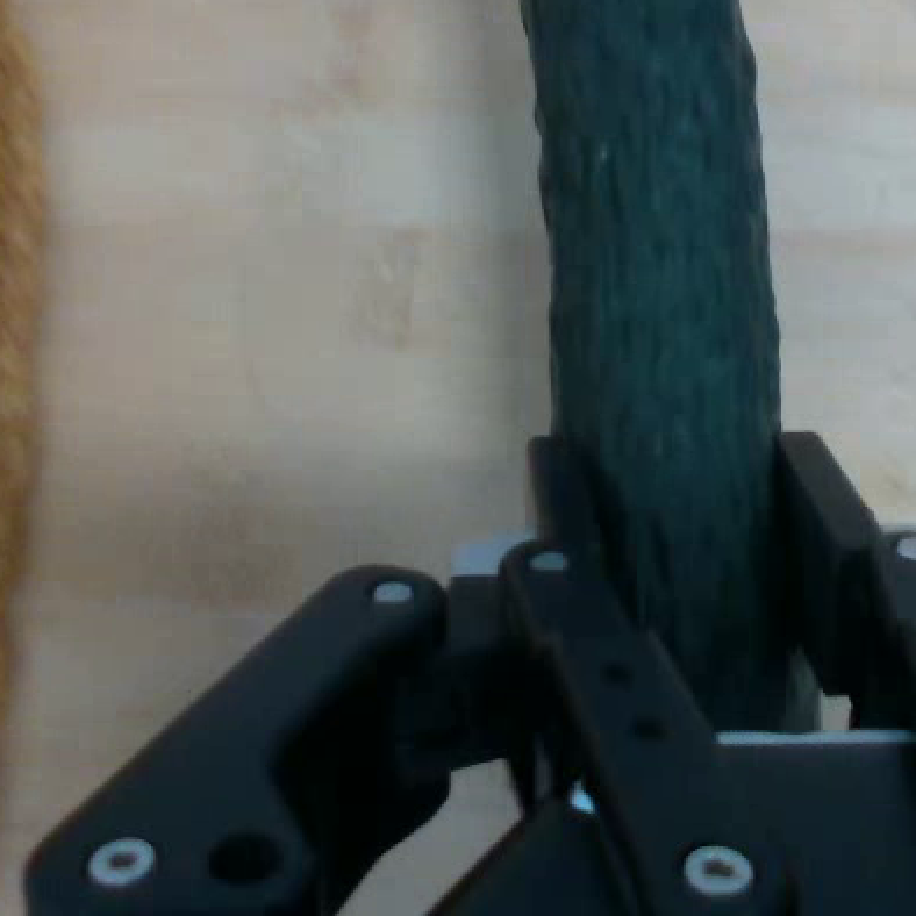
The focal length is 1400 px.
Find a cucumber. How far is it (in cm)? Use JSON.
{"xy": [649, 219], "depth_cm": 19.1}
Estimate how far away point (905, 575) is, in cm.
14.2
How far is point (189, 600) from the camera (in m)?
0.250
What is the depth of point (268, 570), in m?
0.250
